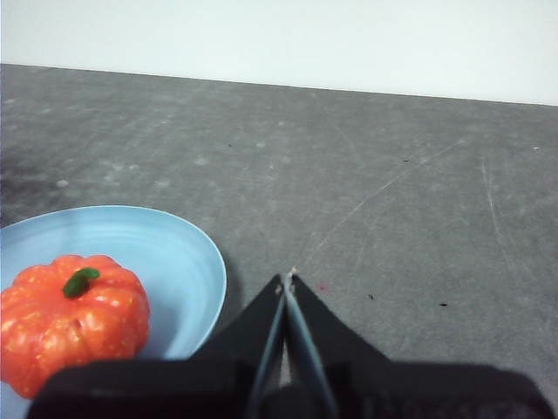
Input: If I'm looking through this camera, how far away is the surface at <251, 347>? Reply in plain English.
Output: I'd say 0.083 meters.
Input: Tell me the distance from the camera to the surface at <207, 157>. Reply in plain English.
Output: About 0.481 meters from the camera.
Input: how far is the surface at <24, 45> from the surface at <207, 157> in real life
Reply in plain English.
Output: About 0.574 meters.
